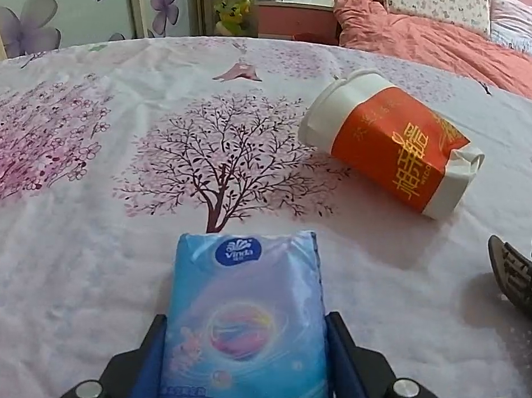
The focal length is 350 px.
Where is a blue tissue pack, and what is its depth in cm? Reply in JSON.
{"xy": [244, 361], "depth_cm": 9.7}
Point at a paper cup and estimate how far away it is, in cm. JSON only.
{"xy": [365, 121], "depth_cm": 14.7}
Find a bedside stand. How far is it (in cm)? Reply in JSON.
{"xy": [284, 18], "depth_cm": 154.8}
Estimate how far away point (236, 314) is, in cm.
10.6
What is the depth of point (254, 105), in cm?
22.7
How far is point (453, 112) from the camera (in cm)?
23.8
